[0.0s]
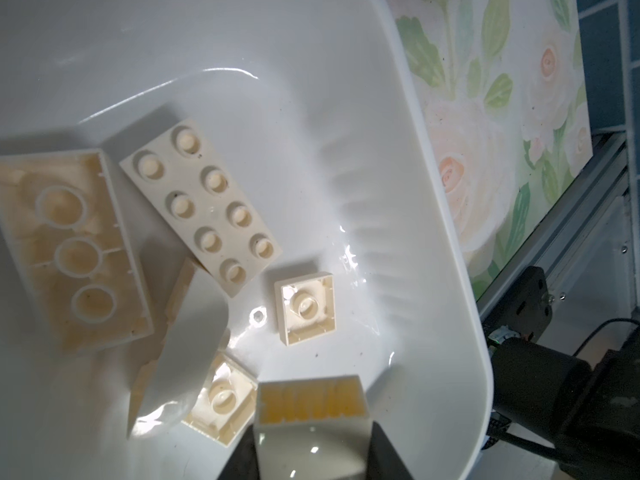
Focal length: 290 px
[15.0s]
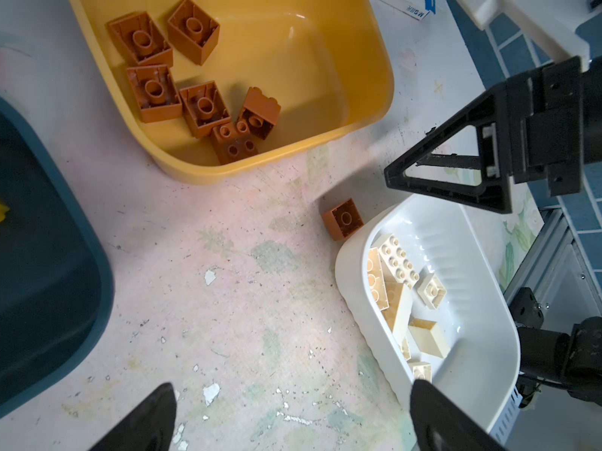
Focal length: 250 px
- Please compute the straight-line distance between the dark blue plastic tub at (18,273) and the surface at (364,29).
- 34.6 centimeters
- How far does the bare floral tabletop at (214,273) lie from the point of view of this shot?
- 22.4 centimeters
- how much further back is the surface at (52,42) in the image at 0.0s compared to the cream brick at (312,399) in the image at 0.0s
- 2.8 centimeters
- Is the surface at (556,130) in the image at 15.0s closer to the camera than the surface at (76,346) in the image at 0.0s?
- No
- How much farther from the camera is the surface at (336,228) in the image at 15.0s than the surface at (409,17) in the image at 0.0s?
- 7.9 centimeters
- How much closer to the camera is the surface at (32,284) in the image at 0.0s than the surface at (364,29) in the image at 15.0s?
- 17.6 centimeters
